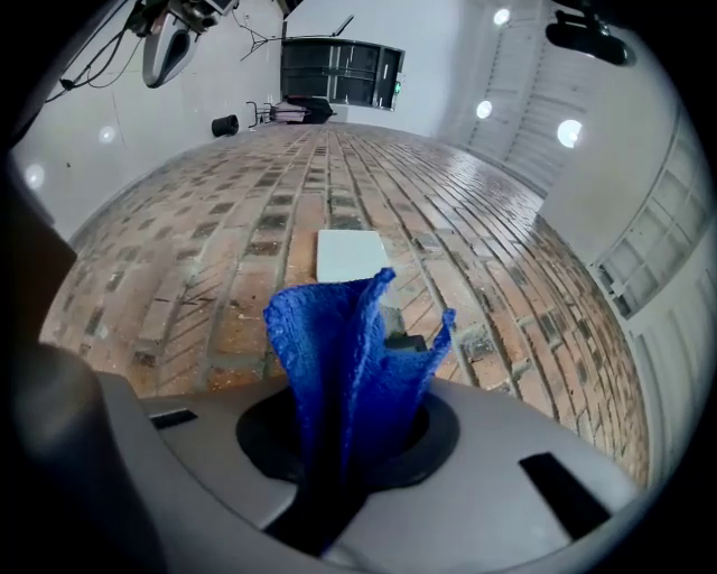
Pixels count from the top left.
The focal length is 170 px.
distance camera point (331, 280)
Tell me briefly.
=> Roughly 179 mm.
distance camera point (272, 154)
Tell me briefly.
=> Roughly 548 mm.
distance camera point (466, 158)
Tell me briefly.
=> Roughly 1482 mm.
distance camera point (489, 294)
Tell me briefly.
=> Roughly 208 mm.
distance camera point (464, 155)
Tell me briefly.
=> Roughly 1777 mm.
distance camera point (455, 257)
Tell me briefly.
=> Roughly 248 mm.
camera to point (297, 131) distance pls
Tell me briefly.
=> I'd say 1146 mm.
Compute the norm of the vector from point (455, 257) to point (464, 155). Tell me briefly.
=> Looks like 2647 mm.
